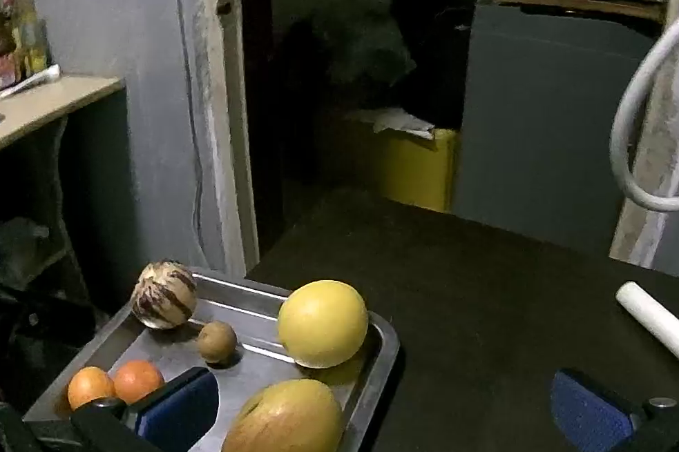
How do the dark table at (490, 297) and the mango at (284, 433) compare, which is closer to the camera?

the mango

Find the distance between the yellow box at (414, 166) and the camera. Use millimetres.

I'd say 1756 mm.

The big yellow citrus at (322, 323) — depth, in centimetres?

The camera is 32.7 cm from the big yellow citrus at (322, 323).

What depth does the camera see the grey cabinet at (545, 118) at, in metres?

About 1.060 m from the camera.

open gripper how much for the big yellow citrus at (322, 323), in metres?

Around 0.061 m, I'd say.

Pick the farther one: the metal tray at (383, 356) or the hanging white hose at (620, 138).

Looks like the hanging white hose.

